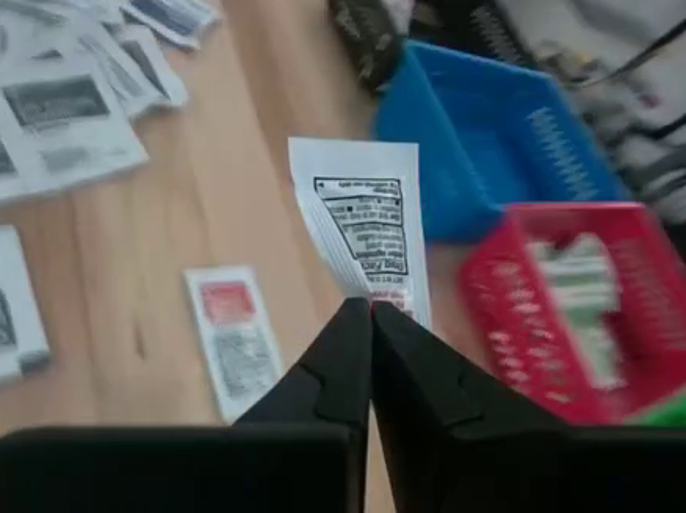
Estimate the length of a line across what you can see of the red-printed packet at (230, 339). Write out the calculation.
Real size ≈ 3.0 cm
Opposite edges: (202, 348), (270, 329)
Apparent size = sqrt((270 - 202)^2 + (348 - 329)^2) = 71 px
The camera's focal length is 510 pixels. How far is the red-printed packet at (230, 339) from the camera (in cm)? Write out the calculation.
Distance = focal length * real size / apparent size = 510 * 3.0 / 71 = 21.5 cm
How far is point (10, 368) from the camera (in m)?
0.161
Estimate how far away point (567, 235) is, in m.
0.321
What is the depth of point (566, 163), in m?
0.360
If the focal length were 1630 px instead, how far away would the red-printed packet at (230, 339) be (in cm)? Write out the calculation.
Distance = focal length * real size / apparent size = 1630 * 3.0 / 71 = 68.9 cm
